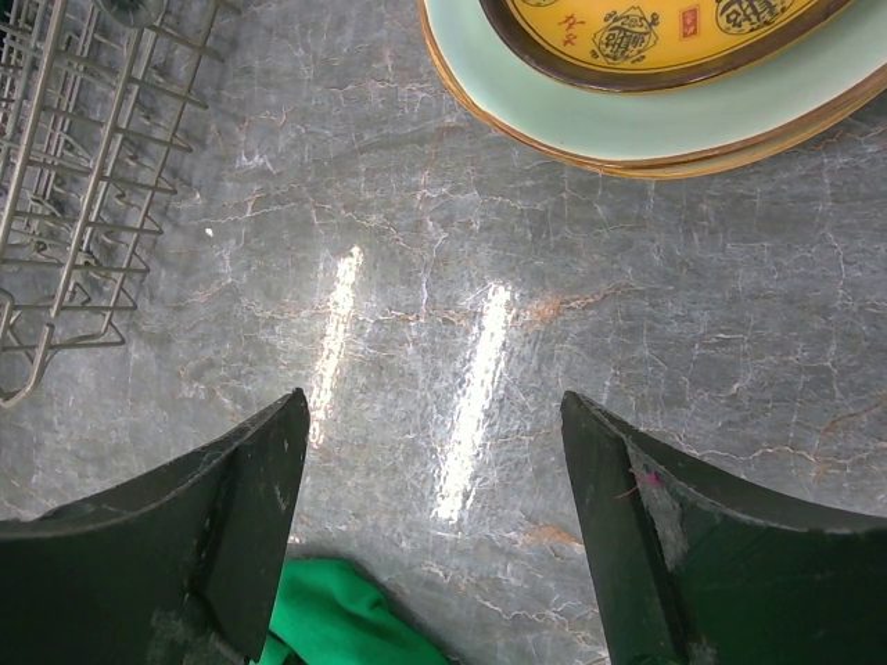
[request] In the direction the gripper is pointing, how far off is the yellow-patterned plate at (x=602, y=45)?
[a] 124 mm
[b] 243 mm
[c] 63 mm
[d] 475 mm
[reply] a
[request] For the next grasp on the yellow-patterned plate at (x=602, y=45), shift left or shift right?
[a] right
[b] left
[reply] a
